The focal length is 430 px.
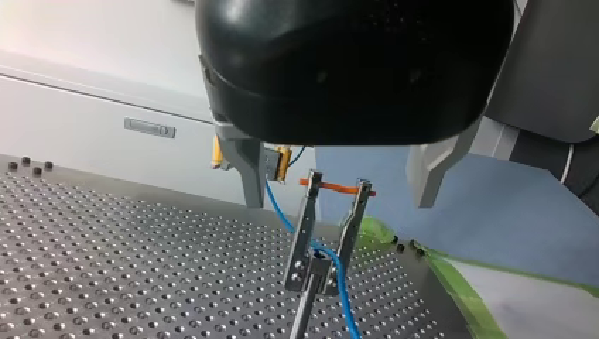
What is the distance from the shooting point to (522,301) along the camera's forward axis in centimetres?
55.5

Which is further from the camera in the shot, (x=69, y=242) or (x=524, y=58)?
(x=524, y=58)

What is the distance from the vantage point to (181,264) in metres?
0.427

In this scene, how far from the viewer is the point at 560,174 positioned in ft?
3.708

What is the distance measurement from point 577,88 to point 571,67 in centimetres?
5.8

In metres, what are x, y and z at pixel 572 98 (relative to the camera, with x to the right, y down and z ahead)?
(0.645, -0.204, 1.035)

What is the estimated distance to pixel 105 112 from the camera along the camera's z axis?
102.2 cm

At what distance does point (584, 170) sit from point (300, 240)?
109.1 centimetres

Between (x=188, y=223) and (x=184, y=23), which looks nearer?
(x=188, y=223)

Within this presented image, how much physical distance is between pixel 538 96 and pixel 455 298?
32.48 inches

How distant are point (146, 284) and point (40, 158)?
84.2 cm

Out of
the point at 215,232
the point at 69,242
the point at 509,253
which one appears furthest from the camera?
the point at 509,253

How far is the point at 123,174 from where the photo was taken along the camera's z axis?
3.501ft

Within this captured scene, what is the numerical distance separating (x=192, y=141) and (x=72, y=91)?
0.294 meters

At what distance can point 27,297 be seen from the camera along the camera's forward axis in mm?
322

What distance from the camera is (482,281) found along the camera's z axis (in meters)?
0.581

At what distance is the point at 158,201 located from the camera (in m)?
0.564

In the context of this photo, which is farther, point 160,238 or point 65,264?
point 160,238

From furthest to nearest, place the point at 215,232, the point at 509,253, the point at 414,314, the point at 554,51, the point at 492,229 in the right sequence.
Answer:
the point at 554,51 → the point at 492,229 → the point at 509,253 → the point at 215,232 → the point at 414,314

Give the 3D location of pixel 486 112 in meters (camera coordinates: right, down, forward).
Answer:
(0.534, -0.207, 1.261)

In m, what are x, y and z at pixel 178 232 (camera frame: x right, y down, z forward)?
(-0.144, 0.057, 0.491)

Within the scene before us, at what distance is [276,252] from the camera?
0.502 meters

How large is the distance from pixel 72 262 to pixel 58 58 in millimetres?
930
